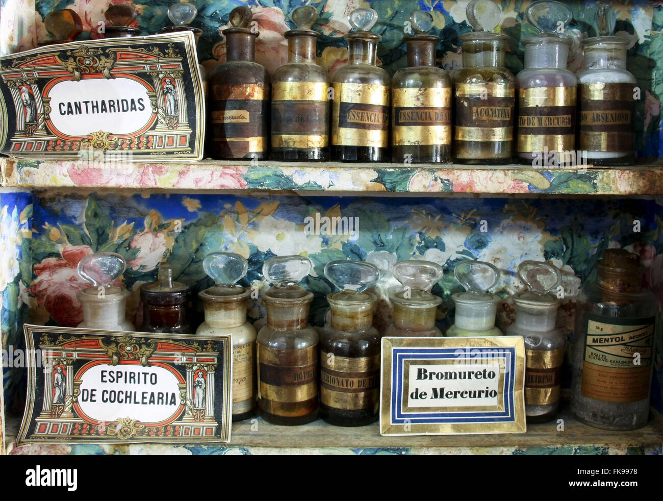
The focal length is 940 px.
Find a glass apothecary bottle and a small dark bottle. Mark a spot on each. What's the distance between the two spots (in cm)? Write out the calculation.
Glass apothecary bottle: pixel (613, 346), depth ~ 74.5 cm
Small dark bottle: pixel (350, 347), depth ~ 74.1 cm
Gap across the image ~ 20.8 cm
Depth gap = 74.5 - 74.1 = 0.4 cm
Straight-line distance = sqrt(gap across the image**2 + depth gap**2) = sqrt(20.8**2 + 0.4**2) = 20.8 cm
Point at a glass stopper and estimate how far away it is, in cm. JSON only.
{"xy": [352, 275], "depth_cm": 76.4}
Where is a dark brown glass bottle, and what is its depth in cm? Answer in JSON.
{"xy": [301, 97], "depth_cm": 73.0}
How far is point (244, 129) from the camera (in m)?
0.734
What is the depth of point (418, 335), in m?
0.756
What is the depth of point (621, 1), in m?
0.778
